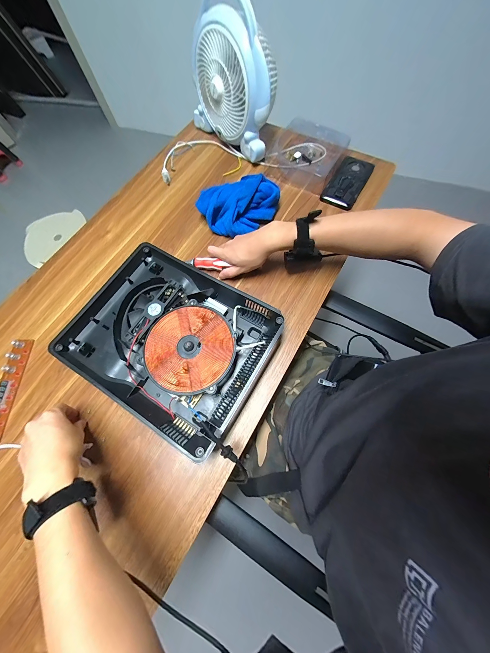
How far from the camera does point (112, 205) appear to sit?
0.620 m

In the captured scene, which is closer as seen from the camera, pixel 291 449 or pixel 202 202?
pixel 291 449

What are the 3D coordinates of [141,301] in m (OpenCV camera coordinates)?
(-0.207, -0.050, 0.474)

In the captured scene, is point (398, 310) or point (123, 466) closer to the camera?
point (123, 466)

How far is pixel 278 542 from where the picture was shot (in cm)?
42.5

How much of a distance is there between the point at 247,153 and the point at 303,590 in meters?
0.953

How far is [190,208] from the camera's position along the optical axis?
61.6 centimetres

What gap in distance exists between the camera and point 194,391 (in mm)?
379

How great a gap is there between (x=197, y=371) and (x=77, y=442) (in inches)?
7.36

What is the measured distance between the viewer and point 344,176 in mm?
582

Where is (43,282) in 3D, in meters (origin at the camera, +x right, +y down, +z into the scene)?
(-0.462, -0.100, 0.543)

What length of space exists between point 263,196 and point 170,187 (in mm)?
283

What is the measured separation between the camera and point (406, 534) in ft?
0.664

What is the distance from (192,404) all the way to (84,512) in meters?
0.181

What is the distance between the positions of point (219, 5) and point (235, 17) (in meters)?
0.062

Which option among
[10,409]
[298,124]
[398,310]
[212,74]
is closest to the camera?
[10,409]

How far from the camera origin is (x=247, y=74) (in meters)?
0.523

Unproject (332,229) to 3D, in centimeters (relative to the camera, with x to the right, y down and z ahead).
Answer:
(14.5, -16.2, 39.2)

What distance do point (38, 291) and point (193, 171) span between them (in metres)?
0.500

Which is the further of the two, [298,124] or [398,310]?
[398,310]

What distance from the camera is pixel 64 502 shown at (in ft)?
0.868

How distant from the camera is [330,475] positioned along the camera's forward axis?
0.363 meters

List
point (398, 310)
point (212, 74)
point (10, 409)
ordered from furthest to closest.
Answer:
1. point (398, 310)
2. point (212, 74)
3. point (10, 409)
